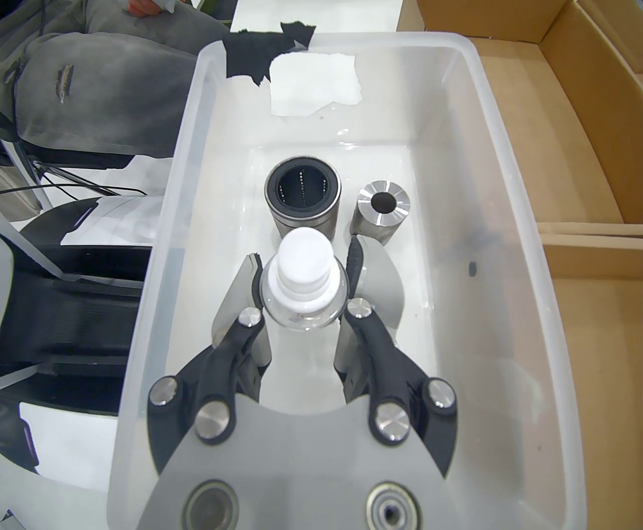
(1) Could you estimate how far the cardboard box at (567, 125) is from the camera?
A: 248 mm
B: 99 mm
C: 63 mm
D: 157 mm
Solution: A
(2) Could you estimate how far the spot at pixel (218, 88) is from the camera?
A: 185 mm
B: 331 mm
C: 103 mm
Solution: A
(3) Could you estimate how far the spot at pixel (494, 441) is from the camera?
A: 68 mm
B: 233 mm
C: 432 mm
D: 126 mm
Solution: D
